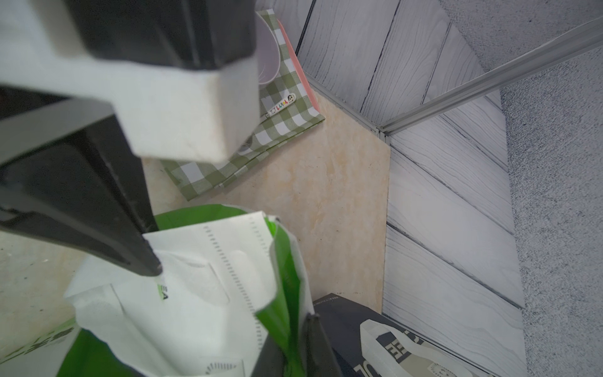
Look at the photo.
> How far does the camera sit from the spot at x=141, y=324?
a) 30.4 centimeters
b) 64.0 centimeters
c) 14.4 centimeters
c) 14.4 centimeters
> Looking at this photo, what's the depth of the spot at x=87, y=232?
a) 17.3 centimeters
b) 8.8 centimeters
b) 8.8 centimeters
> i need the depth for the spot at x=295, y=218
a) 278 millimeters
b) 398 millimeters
b) 398 millimeters
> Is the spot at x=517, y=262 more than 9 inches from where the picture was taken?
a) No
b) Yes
b) Yes
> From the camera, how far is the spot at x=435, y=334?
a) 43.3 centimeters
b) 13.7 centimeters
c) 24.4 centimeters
a) 43.3 centimeters
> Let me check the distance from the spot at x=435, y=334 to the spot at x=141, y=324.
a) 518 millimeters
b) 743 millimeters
a) 518 millimeters
